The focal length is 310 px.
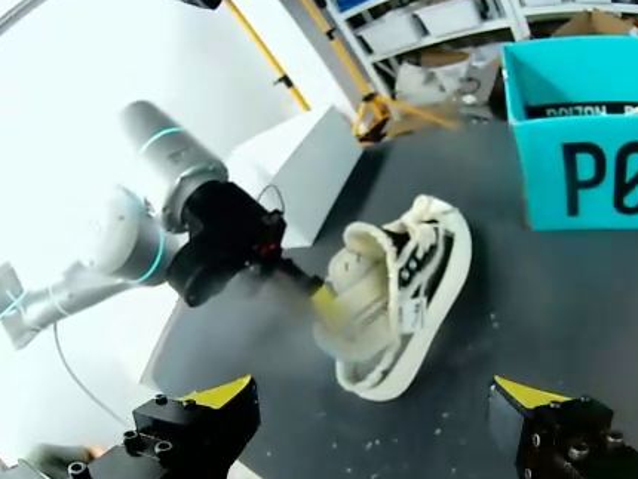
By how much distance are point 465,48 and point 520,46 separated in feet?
7.205

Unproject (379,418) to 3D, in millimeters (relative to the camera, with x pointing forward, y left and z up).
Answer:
(289, -58, -189)

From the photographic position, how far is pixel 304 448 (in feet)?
1.031

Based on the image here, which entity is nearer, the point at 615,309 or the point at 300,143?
the point at 615,309

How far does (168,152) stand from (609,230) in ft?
1.640

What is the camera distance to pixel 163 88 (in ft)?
4.927

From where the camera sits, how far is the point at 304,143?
57.6cm

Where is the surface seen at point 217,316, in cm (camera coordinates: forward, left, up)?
(62.7, 21.9, -15.5)

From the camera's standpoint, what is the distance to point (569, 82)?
13.73 inches

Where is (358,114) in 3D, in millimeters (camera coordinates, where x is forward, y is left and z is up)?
(2170, -256, 919)

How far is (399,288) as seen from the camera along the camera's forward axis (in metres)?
0.285

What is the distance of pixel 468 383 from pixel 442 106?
7.404ft

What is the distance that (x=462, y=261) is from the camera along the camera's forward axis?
338 millimetres

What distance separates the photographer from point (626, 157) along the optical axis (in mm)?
182

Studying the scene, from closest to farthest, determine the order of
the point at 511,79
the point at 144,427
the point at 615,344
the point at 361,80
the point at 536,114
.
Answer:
the point at 144,427, the point at 615,344, the point at 511,79, the point at 536,114, the point at 361,80

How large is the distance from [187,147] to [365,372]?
30.2 cm

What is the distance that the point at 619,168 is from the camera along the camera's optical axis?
194 millimetres

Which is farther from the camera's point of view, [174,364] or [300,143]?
[174,364]

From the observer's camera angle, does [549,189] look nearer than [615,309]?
No

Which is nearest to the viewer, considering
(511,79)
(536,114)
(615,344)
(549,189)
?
(615,344)

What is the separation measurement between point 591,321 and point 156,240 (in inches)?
18.91

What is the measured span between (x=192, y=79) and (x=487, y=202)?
1845 mm

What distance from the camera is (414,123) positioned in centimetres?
211.7
